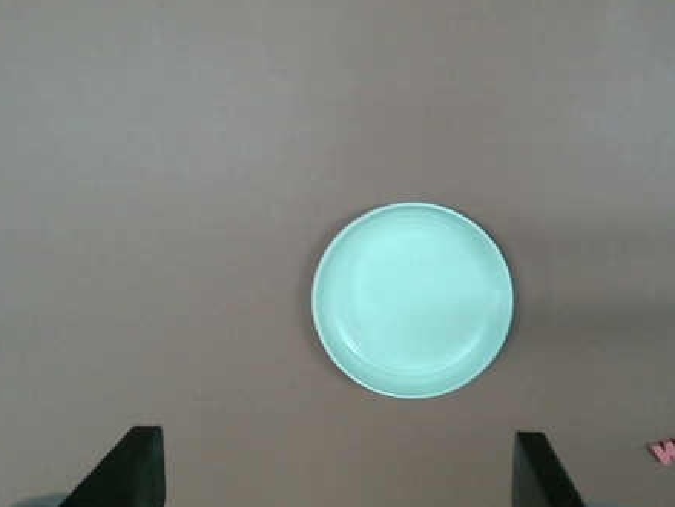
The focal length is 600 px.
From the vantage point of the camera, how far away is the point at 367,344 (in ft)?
2.04

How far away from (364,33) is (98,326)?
1.340ft

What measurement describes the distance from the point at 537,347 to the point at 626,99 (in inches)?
10.67

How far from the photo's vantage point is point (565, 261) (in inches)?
23.74

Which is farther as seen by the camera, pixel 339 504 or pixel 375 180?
pixel 339 504

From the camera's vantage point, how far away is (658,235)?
1.945 ft

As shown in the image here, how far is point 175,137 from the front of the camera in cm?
60.9

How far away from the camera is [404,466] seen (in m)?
0.65

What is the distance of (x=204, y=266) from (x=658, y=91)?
496mm

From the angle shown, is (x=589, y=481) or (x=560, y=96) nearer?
(x=560, y=96)

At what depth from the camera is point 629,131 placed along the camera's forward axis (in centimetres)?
58.0

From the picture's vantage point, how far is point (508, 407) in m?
0.63

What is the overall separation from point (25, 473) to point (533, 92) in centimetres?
67.4

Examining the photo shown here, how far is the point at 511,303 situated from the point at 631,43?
0.938 feet

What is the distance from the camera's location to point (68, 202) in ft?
2.05

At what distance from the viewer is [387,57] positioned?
58.4cm

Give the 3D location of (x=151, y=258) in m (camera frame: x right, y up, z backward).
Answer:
(-0.192, -0.005, -0.629)

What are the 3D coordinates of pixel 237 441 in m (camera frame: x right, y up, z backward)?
(-0.107, -0.202, -0.653)

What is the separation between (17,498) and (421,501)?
44.1 cm

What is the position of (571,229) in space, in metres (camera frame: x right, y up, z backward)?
(0.242, 0.024, -0.598)
